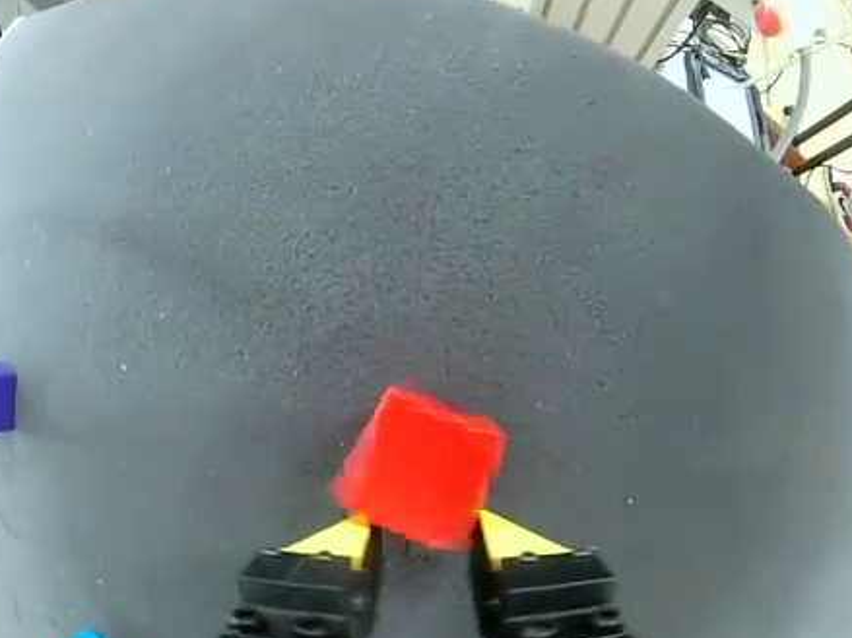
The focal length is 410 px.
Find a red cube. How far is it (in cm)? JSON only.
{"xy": [420, 468], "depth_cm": 8.8}
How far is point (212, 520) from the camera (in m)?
0.120
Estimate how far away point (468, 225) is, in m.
0.118
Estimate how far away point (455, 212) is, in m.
0.118
